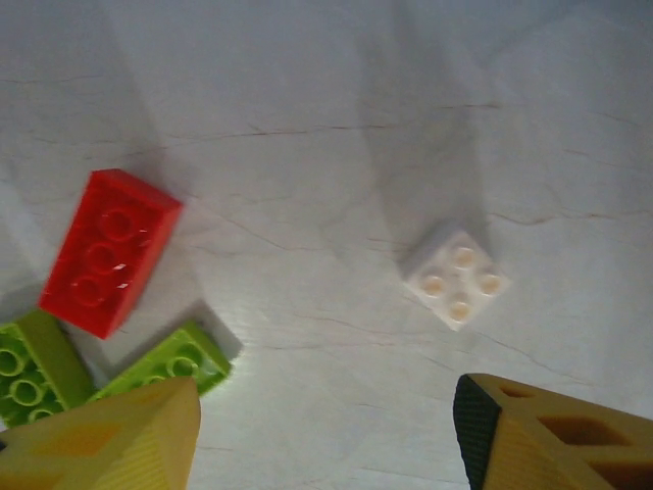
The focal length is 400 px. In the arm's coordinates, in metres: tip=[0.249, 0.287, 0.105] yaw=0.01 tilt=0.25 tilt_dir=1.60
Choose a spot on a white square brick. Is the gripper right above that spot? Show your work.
White square brick: at (450, 273)
Spot straight below the gripper: (328, 281)
Error right in the picture ≈ 0.049 m
Error up in the picture ≈ 0.009 m
Picture right, in the arm's axes = (cos(yaw), sin(yaw)) = (cos(0.01), sin(0.01)) = (1.000, 0.010)
Picture up, in the arm's axes = (-sin(yaw), cos(yaw)) = (-0.010, 1.000)
Move = error right × picture right + error up × picture up = 0.049 × (1.000, 0.010) + 0.009 × (-0.010, 1.000) = (0.049, 0.009) m
Goal = tip + move = (0.249, 0.287) + (0.049, 0.009) = (0.298, 0.296) m
Distance to move = √(0.049² + 0.009²) = 0.050 m
Lined up (within 0.02 m)? 0.050 ≥ 0.02, so no
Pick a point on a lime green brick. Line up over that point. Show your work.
Lime green brick: at (46, 382)
Spot straight below the gripper: (328, 281)
Error right in the picture ≈ -0.127 m
Error up in the picture ≈ -0.042 m
Picture right, in the arm's axes = (cos(yaw), sin(yaw)) = (cos(0.01), sin(0.01)) = (1.000, 0.010)
Picture up, in the arm's axes = (-sin(yaw), cos(yaw)) = (-0.010, 1.000)
Move = error right × picture right + error up × picture up = -0.127 × (1.000, 0.010) + (-0.042) × (-0.010, 1.000) = (-0.127, -0.043) m
Goal = tip + move = (0.249, 0.287) + (-0.127, -0.043) = (0.122, 0.244) m
Distance to move = √((-0.127)² + (-0.043)²) = 0.134 m
Lined up to begin with (within 0.02 m)? 0.134 ≥ 0.02, so no
